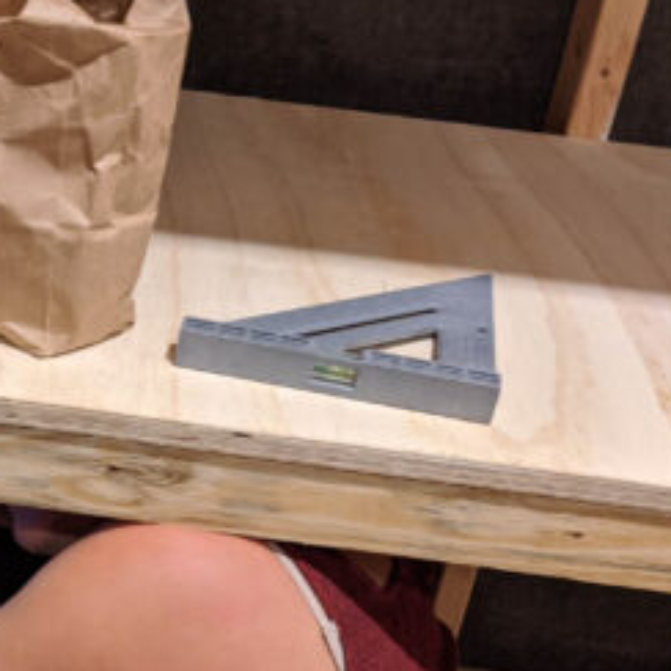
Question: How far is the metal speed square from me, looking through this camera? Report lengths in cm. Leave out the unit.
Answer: 118.1

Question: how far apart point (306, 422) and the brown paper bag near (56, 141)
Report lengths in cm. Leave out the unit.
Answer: 21.3

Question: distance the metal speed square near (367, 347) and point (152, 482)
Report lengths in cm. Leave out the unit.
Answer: 16.2

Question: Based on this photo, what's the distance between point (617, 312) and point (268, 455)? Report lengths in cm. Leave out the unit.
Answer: 30.5

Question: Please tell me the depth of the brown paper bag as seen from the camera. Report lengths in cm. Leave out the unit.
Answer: 107.7

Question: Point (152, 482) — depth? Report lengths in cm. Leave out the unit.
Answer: 113.6

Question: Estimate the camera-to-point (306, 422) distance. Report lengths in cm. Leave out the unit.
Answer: 112.6

